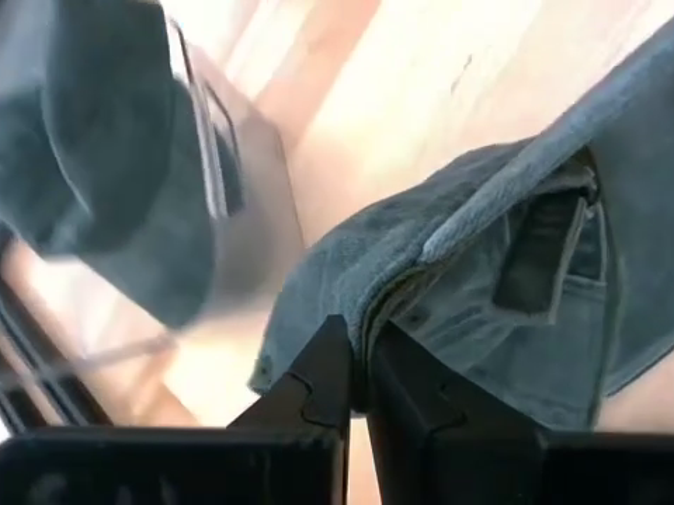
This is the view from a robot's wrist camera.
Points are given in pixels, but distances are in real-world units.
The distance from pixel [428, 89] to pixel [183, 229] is 172 millimeters.
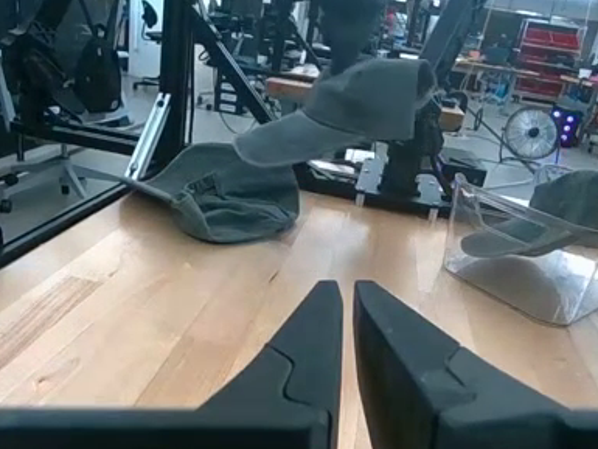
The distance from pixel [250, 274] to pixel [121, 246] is 145 millimeters.
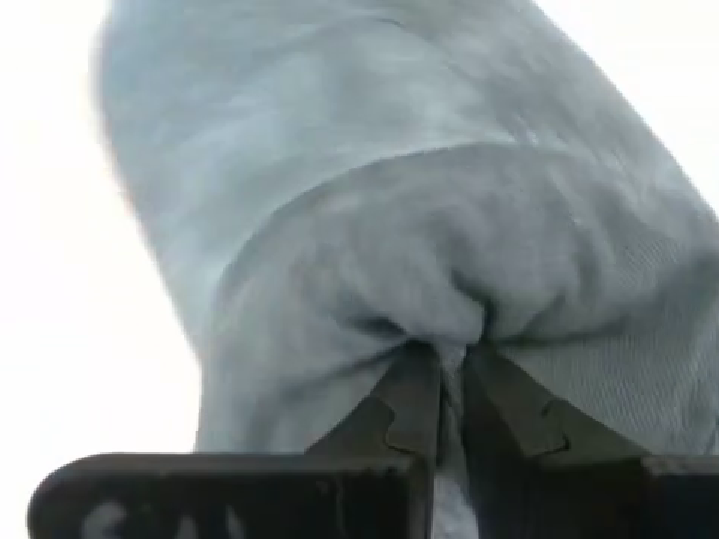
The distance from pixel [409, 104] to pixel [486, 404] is 88 millimeters.
